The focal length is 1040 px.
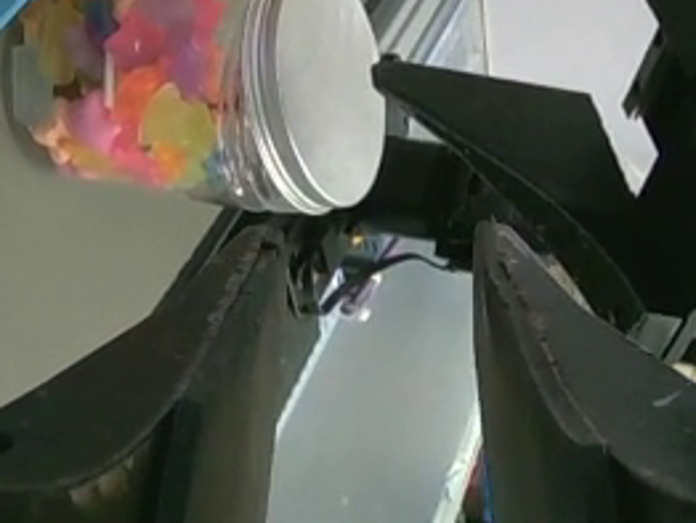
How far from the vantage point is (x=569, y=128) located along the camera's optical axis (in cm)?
33.7

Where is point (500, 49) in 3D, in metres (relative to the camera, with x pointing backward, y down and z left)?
(-0.925, -0.194, -0.139)

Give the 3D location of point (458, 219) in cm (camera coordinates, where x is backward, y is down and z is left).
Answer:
(-59.0, -2.5, -6.2)

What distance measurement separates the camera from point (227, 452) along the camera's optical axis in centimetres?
9.9

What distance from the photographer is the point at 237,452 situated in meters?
0.105

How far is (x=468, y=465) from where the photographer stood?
3.696 feet

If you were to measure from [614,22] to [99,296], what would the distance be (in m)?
0.580

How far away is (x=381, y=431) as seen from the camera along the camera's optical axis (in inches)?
32.53

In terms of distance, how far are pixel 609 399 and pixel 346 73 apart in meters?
0.285

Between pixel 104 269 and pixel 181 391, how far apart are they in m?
0.362

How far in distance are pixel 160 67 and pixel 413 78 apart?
83 millimetres

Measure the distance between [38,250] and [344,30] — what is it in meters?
0.143

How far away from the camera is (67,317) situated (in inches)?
16.63

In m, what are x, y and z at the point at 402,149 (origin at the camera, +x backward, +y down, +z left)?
(-0.623, -0.068, -0.033)

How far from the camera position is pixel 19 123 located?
0.368 metres

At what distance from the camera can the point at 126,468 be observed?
6.7cm

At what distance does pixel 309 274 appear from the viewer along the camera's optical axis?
0.616 metres
